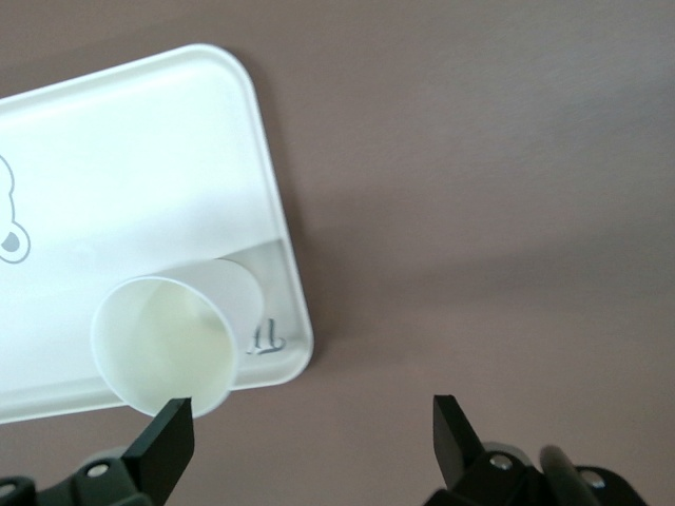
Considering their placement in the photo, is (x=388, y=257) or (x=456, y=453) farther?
(x=388, y=257)

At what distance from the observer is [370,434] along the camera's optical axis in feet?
0.957

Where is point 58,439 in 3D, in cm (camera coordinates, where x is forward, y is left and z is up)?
(32.5, 22.6, -14.9)

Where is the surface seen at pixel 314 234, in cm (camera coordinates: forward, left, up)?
(26.6, 1.6, 1.3)

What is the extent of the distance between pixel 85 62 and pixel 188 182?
99 millimetres

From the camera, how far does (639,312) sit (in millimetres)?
254

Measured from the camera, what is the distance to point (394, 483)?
298 millimetres

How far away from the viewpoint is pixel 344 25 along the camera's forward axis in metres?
0.238

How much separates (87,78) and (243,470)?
0.292 meters

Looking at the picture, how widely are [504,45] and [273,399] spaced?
0.894 ft

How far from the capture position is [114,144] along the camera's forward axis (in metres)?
0.263

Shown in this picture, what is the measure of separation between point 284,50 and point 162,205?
126 mm

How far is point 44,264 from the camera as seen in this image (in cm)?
28.8

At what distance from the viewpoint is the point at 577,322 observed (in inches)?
10.23

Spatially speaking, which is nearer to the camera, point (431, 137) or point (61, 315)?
point (431, 137)

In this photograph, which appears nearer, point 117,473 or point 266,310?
point 117,473

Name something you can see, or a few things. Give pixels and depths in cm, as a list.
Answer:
- tray [107, 158]: 26.6 cm
- cup [164, 344]: 24.3 cm

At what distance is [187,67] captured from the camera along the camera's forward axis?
0.809 feet
